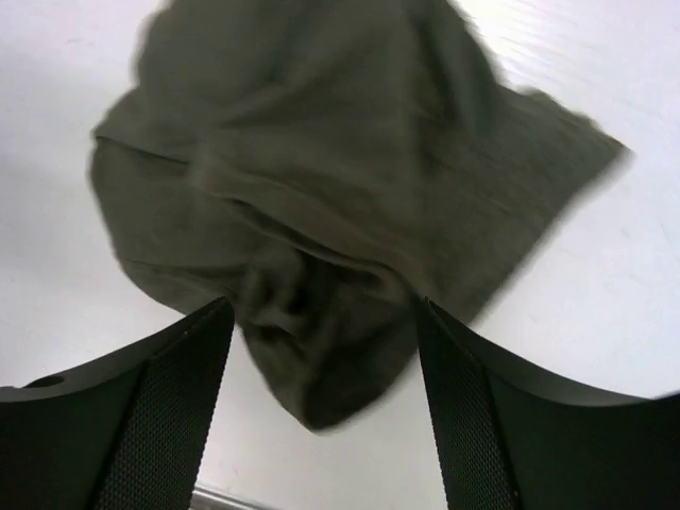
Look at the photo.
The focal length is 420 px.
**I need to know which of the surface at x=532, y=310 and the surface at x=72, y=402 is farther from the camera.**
surface at x=532, y=310

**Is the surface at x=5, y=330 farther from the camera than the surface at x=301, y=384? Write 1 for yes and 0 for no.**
1

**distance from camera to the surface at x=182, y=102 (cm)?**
19.8

